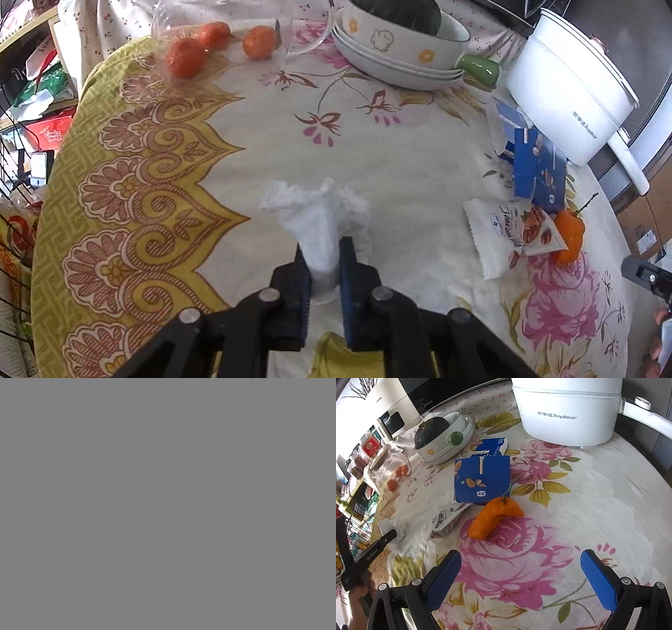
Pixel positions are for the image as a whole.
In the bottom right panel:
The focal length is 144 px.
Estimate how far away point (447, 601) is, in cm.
15.7
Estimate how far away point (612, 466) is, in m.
0.211
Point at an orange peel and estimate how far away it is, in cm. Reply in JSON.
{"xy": [495, 517], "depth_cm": 17.6}
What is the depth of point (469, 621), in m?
0.140
